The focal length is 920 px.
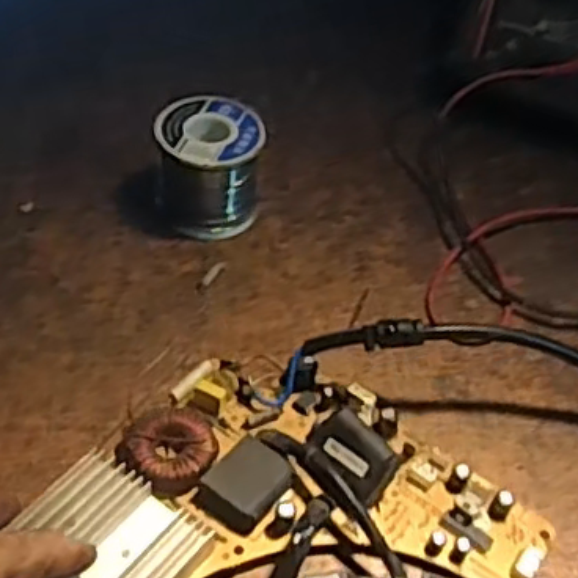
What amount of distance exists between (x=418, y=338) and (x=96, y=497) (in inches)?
5.57

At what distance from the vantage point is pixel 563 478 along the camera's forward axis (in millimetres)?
389

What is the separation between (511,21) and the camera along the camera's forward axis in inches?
21.12

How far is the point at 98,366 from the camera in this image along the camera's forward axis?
40.4 centimetres

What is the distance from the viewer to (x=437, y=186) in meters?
0.509

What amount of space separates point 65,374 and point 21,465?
1.82 inches

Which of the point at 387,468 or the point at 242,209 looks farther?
the point at 242,209

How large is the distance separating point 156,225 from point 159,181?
0.030m

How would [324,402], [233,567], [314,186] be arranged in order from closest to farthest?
[233,567] → [324,402] → [314,186]

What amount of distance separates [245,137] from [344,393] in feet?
0.448

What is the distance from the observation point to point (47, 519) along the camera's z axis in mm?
335

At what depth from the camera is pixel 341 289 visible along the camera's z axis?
1.481 feet

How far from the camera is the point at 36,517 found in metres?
0.335

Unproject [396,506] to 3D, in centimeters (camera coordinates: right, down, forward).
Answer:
(4.3, 8.8, 36.7)

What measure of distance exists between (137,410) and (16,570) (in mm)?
113

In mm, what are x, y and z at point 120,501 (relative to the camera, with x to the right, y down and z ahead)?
(-63, 80, 346)

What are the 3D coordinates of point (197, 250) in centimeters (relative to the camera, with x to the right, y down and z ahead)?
(-4.6, -1.9, 45.8)

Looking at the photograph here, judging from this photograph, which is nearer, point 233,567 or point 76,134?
point 233,567

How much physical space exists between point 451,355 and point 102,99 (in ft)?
0.813

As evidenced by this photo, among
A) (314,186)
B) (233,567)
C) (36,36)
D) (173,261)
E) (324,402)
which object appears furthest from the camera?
(36,36)

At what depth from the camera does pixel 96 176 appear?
18.97 inches

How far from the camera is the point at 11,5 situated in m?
0.582

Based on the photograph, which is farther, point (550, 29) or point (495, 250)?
point (550, 29)
